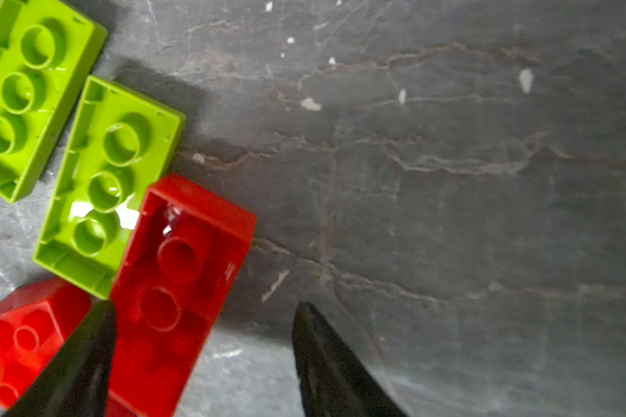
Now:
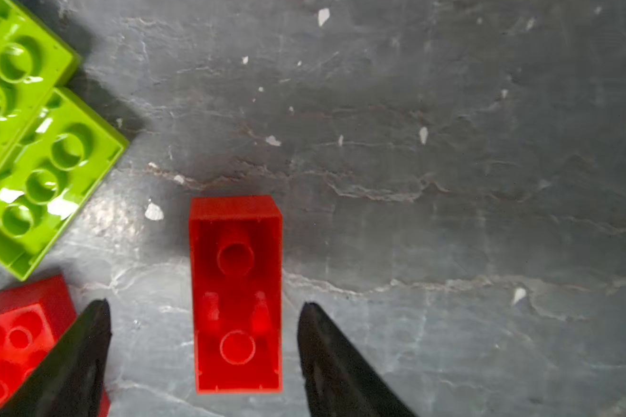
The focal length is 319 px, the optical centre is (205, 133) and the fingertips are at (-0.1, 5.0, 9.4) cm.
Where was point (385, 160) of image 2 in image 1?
[469, 119]
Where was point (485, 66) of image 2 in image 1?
out of view
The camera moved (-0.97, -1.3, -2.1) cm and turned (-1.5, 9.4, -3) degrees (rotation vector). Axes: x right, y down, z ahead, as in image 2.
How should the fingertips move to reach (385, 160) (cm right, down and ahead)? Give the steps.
Match in image 1: (469, 119)
Lens distortion: small
With the camera's turn undone = (469, 119) rotated by (1.5, -9.4, 3) degrees = (391, 124)
Parallax in y = 124 − 160 = -36 px
Pixels from centre = 124 − 133 = -9 px
Depth = (focal length × move down − pixels from centre × move ahead) / parallax = (319 × (-1.3) − (-9) × (-2.1)) / (-36) = (-414.7 − 18.9) / (-36) = -433.6 / (-36) = 12.0 cm
Right of the camera = (x − centre x) × depth / focal length = (385 − 205) × 12.0 / 319 = 6.8 cm
Down from the camera = (y − centre y) × depth / focal length = (160 − 133) × 12.0 / 319 = 1.0 cm
From the fingertips = (right, down, depth) − fingertips = (6.8, 1.0, 12.0) − (-0.1, 5.0, 9.4) = (6.9, -4.0, 2.6) cm
Would the fingertips close on that exact spot? no
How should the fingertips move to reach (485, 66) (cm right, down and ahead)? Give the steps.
Match in image 1: out of view, so can't triangulate
Depth by eye ≈ 12.1 cm
Right of the camera ≈ 10.7 cm
Down from the camera ≈ -2.4 cm
From the fingertips = (right, down, depth) − fingertips = (10.7, -2.4, 12.1) − (-0.1, 5.0, 9.4) = (10.8, -7.4, 2.7) cm
Would the fingertips close on that exact spot? no
